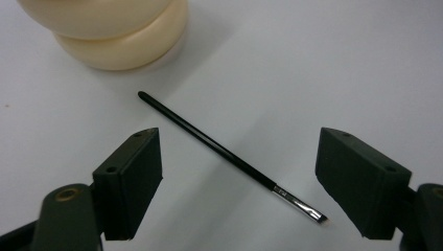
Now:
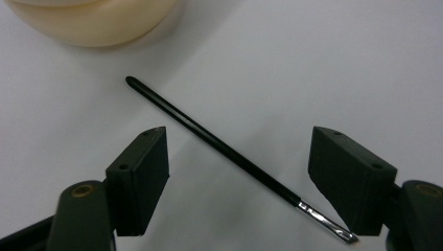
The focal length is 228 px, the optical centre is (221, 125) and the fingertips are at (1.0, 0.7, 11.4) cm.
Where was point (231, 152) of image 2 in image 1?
[227, 153]
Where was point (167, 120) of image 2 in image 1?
[170, 125]
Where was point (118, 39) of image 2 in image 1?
[135, 63]
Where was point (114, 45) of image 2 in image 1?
[131, 69]
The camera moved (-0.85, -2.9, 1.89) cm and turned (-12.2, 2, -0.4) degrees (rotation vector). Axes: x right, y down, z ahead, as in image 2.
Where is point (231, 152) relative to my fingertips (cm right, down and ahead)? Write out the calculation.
Same point in image 1: (227, 153)
Lens distortion: small
Corrected for the turn = (227, 153) rotated by (12.2, -2, 0.4) degrees = (219, 104)
Parallax in y = 104 - 152 = -48 px
Pixels from centre = 104 - 125 = -21 px
Depth = (focal length * move down - pixels from centre * move ahead) / parallax = (228 * (-2.9) - (-21) * 1.89) / (-48) = (-661.2 - (-39.69)) / (-48) = -621.51 / (-48) = 12.9 cm
Right of the camera = (x - centre x) * depth / focal length = (231 - 221) * 12.9 / 228 = 0.6 cm
Down from the camera = (y - centre y) * depth / focal length = (152 - 125) * 12.9 / 228 = 1.5 cm
From the fingertips = (right, down, depth) - fingertips = (0.6, 1.5, 12.9) - (1.0, 0.7, 11.4) = (-0.4, 0.8, 1.5) cm
Would the fingertips close on that exact spot? maybe
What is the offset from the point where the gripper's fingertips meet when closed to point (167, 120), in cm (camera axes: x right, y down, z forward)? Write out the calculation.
Same point in image 1: (170, 125)
Lens distortion: small
Corrected for the turn = (170, 125) rotated by (12.2, -2, 0.4) degrees = (160, 75)
Parallax in y = 75 - 120 = -45 px
Pixels from centre = 75 - 125 = -50 px
Depth = (focal length * move down - pixels from centre * move ahead) / parallax = (228 * (-2.9) - (-50) * 1.89) / (-45) = (-661.2 - (-94.5)) / (-45) = -566.7 / (-45) = 12.6 cm
Right of the camera = (x - centre x) * depth / focal length = (167 - 221) * 12.6 / 228 = -3.0 cm
Down from the camera = (y - centre y) * depth / focal length = (120 - 125) * 12.6 / 228 = -0.3 cm
From the fingertips = (right, down, depth) - fingertips = (-3.0, -0.3, 12.6) - (1.0, 0.7, 11.4) = (-4.0, -1.0, 1.2) cm
Would the fingertips close on that exact spot? maybe
